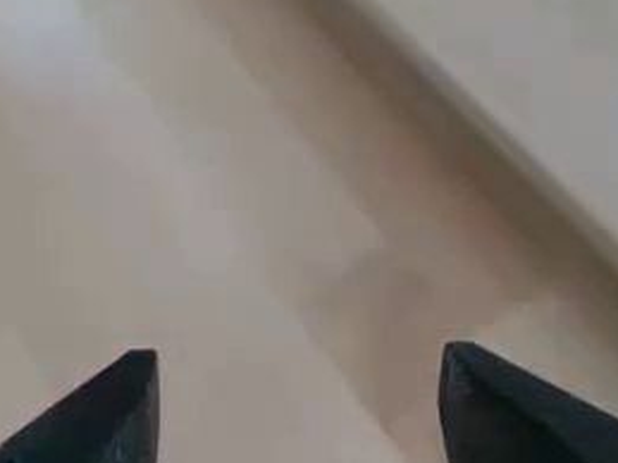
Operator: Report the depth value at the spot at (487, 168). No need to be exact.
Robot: 32 cm
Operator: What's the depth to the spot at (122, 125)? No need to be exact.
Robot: 34 cm
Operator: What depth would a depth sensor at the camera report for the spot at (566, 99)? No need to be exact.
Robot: 29 cm
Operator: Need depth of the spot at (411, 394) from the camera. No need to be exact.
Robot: 27 cm
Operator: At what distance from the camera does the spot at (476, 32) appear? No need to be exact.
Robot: 30 cm
